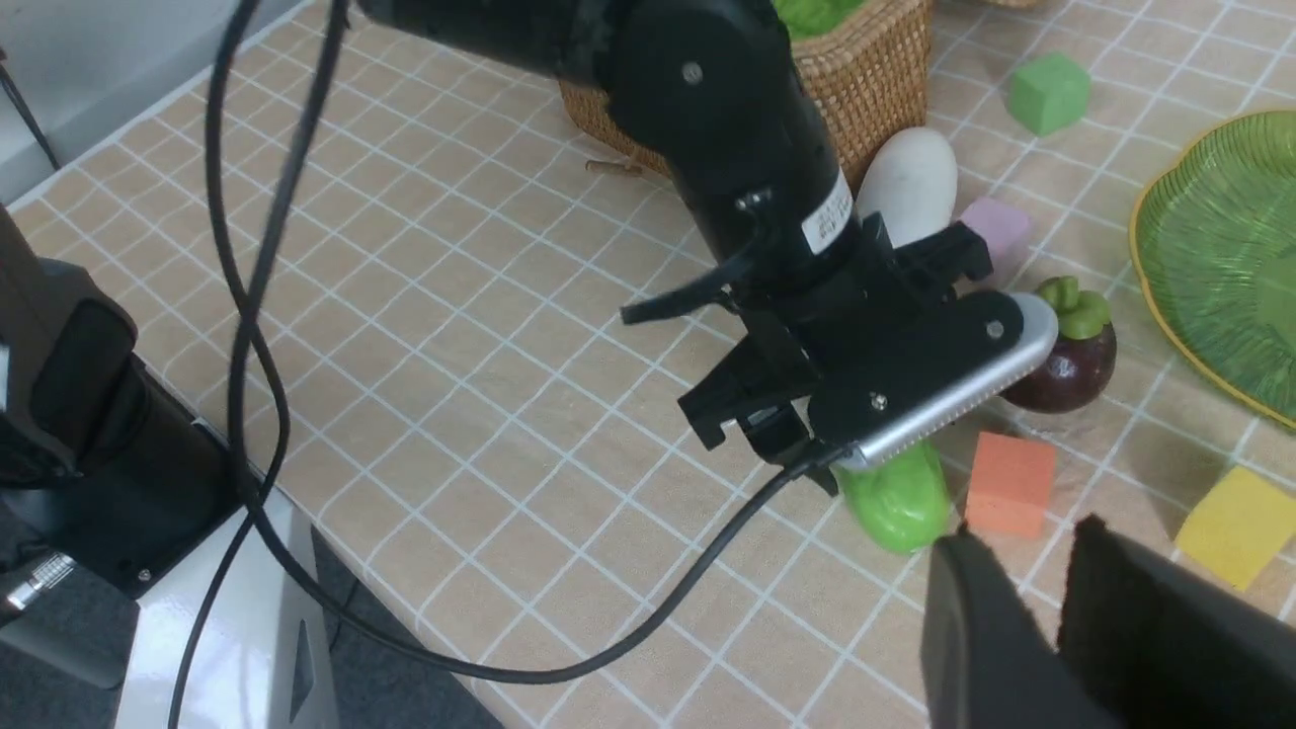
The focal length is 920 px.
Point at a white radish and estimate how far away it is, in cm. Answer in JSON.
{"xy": [910, 182], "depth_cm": 54.4}
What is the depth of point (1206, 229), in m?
0.54
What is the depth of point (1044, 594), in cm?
44.1
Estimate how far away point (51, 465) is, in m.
0.46
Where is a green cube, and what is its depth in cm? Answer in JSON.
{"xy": [1049, 90], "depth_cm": 59.5}
